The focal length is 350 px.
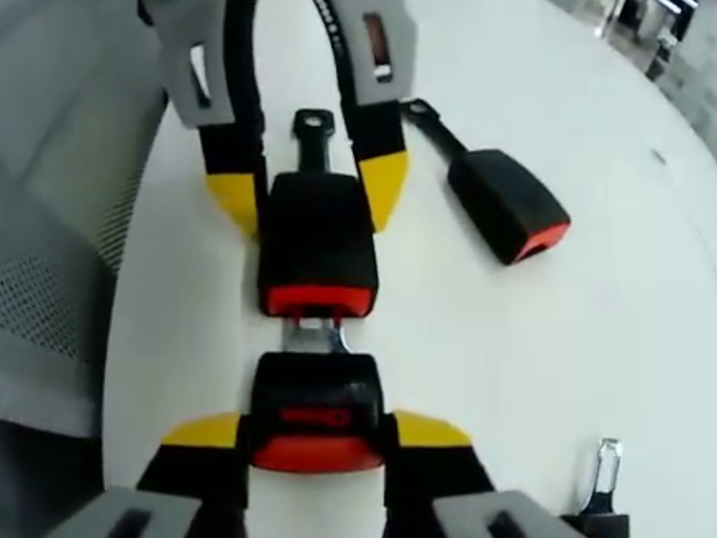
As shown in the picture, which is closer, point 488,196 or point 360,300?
point 360,300

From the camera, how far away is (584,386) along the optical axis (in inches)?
6.41

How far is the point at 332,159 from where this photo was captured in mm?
213

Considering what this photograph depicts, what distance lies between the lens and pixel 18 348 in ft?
0.296

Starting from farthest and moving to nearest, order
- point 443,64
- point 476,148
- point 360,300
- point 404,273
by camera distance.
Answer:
point 443,64 → point 476,148 → point 404,273 → point 360,300

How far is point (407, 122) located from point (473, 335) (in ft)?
0.546

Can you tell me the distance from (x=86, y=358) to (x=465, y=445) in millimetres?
170

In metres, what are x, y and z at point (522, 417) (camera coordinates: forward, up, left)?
(0.150, -0.073, -0.085)

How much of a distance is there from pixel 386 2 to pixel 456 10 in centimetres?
55.2

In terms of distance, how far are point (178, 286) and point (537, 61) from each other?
54.4cm

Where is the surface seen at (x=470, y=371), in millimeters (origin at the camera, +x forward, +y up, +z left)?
(158, -49, -55)

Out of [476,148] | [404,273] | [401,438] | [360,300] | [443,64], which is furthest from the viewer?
[443,64]

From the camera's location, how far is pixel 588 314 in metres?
0.188

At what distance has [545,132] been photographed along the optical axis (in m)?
0.285

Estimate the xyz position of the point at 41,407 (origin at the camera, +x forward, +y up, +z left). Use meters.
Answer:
(0.092, -0.062, 0.131)

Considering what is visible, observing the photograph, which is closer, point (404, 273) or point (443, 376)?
point (443, 376)

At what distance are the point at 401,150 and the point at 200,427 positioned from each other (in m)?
0.125

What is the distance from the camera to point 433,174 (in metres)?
0.221

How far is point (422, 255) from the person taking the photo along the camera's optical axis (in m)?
0.187

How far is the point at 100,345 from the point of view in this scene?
0.142 metres

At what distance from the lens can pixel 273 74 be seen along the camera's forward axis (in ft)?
0.857

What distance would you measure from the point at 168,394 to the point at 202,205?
10.6 centimetres
